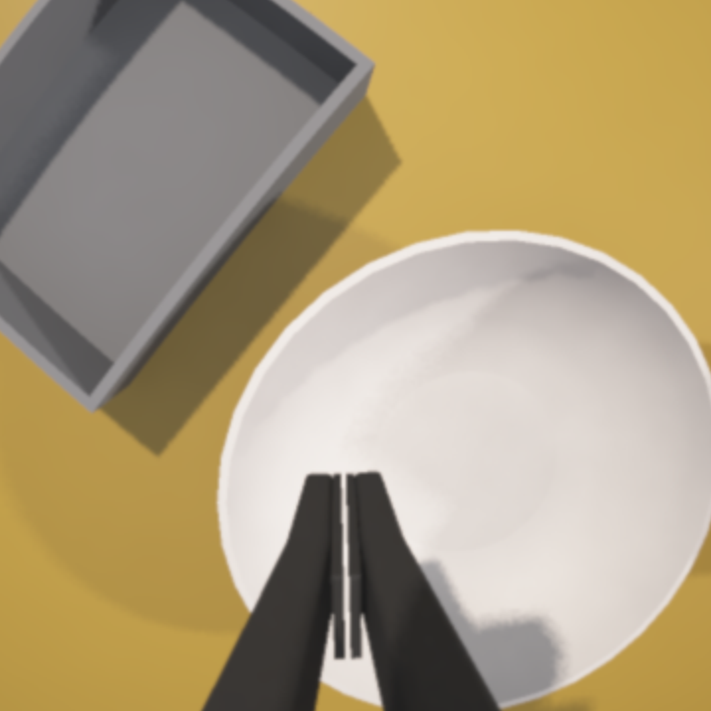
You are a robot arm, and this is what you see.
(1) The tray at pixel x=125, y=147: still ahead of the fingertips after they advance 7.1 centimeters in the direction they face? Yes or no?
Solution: Yes.
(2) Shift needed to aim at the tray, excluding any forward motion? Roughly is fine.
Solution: Left by 9 centimeters, up by 9 centimeters.
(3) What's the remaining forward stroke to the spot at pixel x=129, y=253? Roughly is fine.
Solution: 12 centimeters.
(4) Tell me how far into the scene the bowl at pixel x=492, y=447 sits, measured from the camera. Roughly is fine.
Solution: 26 centimeters.
